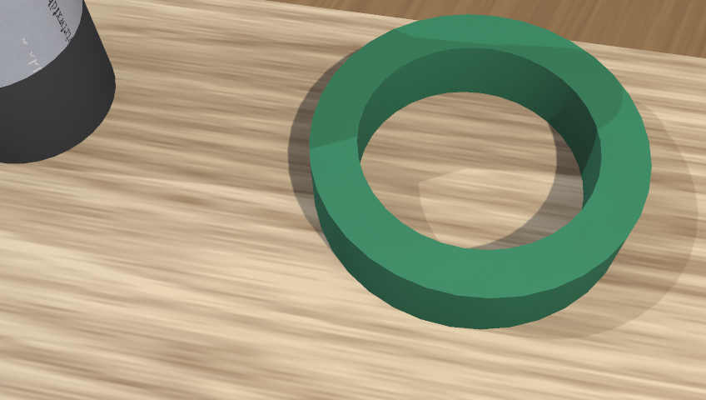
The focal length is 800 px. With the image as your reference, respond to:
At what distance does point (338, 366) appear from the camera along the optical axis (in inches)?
9.40

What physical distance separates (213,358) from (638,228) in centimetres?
14.2

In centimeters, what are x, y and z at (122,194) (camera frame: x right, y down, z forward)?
(-7.8, -0.2, 27.0)

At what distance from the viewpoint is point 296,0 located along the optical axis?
660 mm

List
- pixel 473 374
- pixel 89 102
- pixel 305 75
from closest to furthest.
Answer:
pixel 473 374 < pixel 89 102 < pixel 305 75

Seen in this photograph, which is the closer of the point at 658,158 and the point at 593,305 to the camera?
the point at 593,305

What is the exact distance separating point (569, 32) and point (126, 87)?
0.440 meters

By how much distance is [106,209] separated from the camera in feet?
0.877

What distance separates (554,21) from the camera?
0.644 meters

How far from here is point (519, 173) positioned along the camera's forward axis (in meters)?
0.272

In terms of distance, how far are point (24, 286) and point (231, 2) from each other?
133 millimetres

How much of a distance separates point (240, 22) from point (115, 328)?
5.06 inches

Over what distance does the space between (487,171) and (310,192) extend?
2.40 inches

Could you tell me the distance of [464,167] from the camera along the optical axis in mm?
273

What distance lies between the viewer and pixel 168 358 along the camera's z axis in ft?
0.790

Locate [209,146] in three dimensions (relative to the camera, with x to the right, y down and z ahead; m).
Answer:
(-0.050, -0.019, 0.279)

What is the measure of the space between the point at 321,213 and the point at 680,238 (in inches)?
4.59

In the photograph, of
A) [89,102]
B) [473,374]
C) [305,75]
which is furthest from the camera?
[305,75]

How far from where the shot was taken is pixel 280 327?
24.5cm

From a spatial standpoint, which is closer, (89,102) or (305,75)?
(89,102)

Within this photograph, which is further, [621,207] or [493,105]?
[493,105]

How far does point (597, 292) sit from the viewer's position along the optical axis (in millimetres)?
250

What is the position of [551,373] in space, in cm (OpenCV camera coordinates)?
(5.9, 5.1, 23.7)
